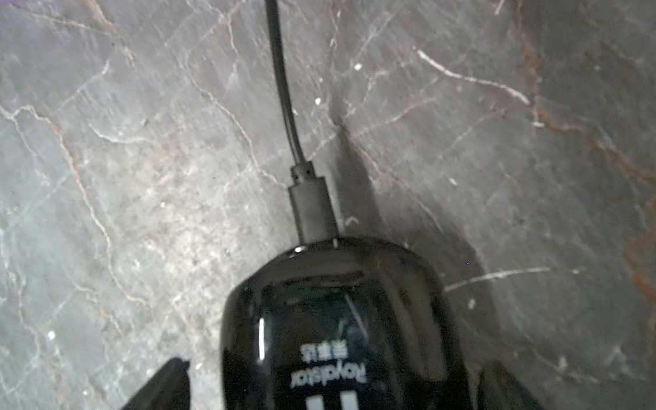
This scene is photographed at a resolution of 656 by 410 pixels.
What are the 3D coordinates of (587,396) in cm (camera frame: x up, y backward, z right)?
(-4.7, -10.9, 7.0)

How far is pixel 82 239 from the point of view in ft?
0.402

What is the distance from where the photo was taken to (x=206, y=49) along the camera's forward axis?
11.3 cm

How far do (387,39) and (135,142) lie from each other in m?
0.080

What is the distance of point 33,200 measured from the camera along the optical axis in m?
0.123

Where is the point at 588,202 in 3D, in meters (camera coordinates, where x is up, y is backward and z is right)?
(0.001, -0.105, 0.071)

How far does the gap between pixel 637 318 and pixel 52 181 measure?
6.74 inches

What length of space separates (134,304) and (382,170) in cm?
8.2

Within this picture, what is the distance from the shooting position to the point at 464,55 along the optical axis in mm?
105

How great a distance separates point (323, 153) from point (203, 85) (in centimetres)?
4.1

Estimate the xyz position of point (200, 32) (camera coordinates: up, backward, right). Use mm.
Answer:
(48, -113, -38)

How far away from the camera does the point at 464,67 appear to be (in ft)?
0.344

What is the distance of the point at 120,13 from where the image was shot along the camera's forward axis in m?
0.115

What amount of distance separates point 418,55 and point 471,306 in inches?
2.63

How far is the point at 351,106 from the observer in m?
0.110

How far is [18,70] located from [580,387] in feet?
0.607

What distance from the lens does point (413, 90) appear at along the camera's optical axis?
10.7cm

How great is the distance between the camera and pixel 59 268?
124 millimetres
